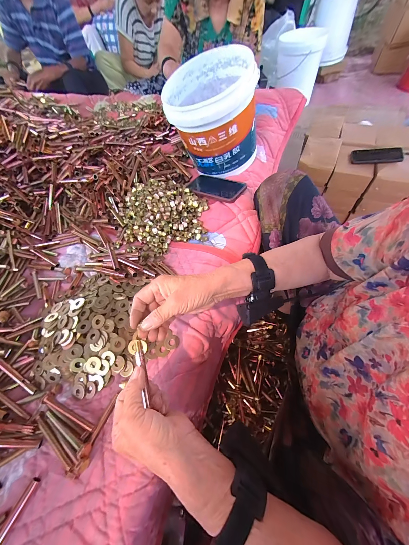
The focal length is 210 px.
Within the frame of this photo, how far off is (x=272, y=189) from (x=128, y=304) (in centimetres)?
36.5

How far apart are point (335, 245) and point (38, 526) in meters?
0.535

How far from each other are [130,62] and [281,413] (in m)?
2.596

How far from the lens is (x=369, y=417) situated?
9.37 inches

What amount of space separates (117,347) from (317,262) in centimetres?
35.5

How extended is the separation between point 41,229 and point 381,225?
76.0cm

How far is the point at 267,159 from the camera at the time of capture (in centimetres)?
65.8

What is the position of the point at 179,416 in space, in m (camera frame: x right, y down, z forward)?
(-0.030, 0.173, 0.249)

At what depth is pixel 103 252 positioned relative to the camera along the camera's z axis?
489 millimetres

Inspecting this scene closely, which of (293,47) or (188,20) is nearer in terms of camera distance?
(188,20)

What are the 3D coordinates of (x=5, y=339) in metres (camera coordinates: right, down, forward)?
(-0.355, 0.120, 0.371)

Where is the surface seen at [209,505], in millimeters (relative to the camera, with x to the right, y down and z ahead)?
(5, 218, 195)

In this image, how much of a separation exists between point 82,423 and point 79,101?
1445 mm

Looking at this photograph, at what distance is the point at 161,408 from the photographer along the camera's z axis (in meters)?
0.262

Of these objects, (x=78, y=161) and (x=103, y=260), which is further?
(x=78, y=161)

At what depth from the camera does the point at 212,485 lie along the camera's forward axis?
0.669 feet

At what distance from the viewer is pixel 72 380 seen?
0.352 metres

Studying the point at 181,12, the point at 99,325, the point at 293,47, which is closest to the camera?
the point at 99,325

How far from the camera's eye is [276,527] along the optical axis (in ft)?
0.635

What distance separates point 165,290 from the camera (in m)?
0.293

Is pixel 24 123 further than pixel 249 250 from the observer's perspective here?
Yes

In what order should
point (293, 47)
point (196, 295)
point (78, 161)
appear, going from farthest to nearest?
1. point (293, 47)
2. point (78, 161)
3. point (196, 295)

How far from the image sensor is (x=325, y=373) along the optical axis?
1.022 ft
